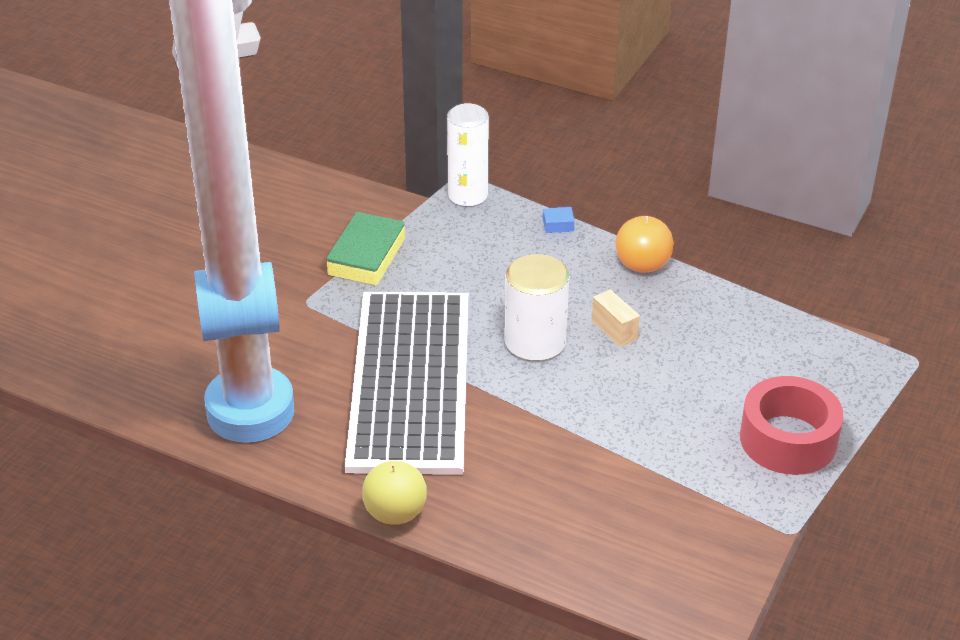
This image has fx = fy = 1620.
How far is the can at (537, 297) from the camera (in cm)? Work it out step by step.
True span ≈ 12.6 cm
Endpoints: (537, 254), (537, 360)
Apparent span = 360 - 254 = 106 px
Depth = focal length × true span / apparent span = 1620 × 12.6 / 106 = 192.6 cm
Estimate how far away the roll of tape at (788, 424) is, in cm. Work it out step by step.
True span ≈ 10.7 cm
Endpoints: (742, 417), (839, 433)
Apparent span = √((839 - 742)² + (433 - 417)²) = 98 px
Depth = focal length × true span / apparent span = 1620 × 10.7 / 98 = 176.9 cm
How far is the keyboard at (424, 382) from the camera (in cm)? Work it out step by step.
True span ≈ 12.9 cm
Endpoints: (354, 381), (465, 384)
Apparent span = √((465 - 354)² + (384 - 381)²) = 111 px
Depth = focal length × true span / apparent span = 1620 × 12.9 / 111 = 188.3 cm
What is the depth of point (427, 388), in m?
1.868
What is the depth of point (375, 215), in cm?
209.9
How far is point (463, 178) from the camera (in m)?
2.126
